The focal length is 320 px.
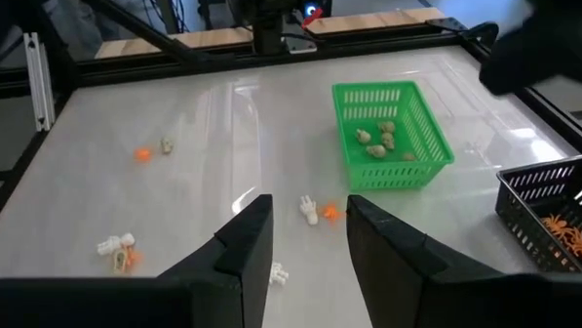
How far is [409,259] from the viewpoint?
0.067 meters

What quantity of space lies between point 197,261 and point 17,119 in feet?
2.023

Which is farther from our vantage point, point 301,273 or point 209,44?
point 209,44

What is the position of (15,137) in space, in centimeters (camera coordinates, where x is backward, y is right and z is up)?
(-46.9, -41.7, 4.0)

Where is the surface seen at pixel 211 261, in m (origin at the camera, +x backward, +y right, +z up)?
(-0.063, -0.016, -0.019)

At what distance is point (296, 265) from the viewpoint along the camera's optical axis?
1.028 feet

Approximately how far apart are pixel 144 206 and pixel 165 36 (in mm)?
309

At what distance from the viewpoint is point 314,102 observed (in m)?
0.496

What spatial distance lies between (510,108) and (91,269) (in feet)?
1.886

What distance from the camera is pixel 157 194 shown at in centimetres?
38.0

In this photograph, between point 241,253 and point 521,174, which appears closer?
point 241,253

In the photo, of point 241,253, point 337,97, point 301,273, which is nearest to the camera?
point 241,253

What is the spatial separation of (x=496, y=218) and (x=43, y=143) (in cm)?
60.0

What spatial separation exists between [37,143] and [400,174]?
503 mm

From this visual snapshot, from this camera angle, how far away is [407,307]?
68 mm

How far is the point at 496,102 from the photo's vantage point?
47.8cm

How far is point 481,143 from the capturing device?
1.375ft

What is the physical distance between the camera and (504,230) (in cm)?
33.0

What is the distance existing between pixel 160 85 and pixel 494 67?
1.658ft

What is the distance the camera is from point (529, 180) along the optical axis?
325mm

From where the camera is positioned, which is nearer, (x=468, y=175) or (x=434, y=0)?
(x=468, y=175)

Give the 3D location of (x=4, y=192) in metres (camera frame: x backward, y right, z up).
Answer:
(-0.392, -0.361, -0.036)

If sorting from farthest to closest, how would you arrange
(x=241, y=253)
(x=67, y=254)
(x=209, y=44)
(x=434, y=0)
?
(x=434, y=0) > (x=209, y=44) > (x=67, y=254) > (x=241, y=253)
